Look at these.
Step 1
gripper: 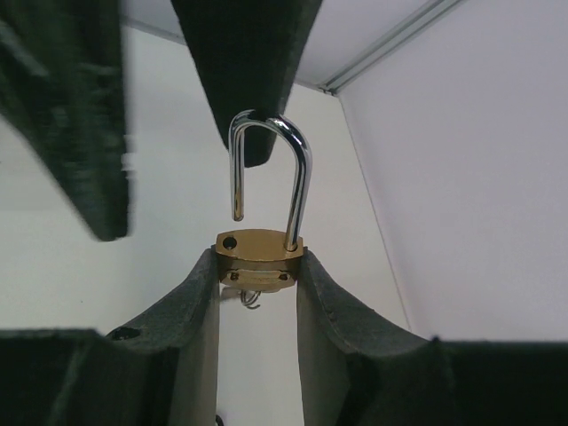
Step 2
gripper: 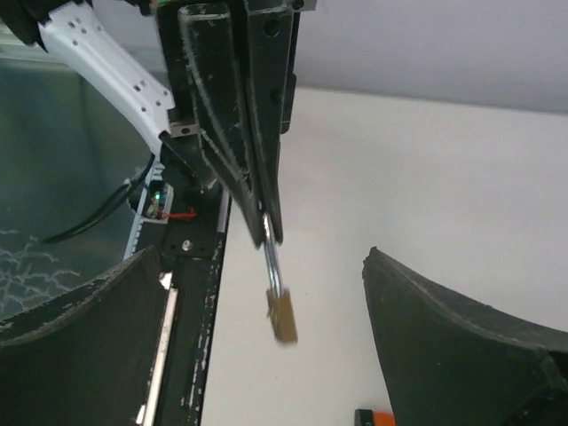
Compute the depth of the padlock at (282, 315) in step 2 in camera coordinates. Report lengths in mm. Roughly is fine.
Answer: 200 mm
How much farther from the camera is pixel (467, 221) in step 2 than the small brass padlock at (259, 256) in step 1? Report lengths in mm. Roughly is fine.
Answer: 455 mm
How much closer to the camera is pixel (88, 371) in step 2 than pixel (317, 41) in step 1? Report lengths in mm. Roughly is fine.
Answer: 683 mm
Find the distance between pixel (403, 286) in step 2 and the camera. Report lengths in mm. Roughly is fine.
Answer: 104 mm
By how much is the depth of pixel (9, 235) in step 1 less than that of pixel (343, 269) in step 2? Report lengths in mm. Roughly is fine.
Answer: 185 mm
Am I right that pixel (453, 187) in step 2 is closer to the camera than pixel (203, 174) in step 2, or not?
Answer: No
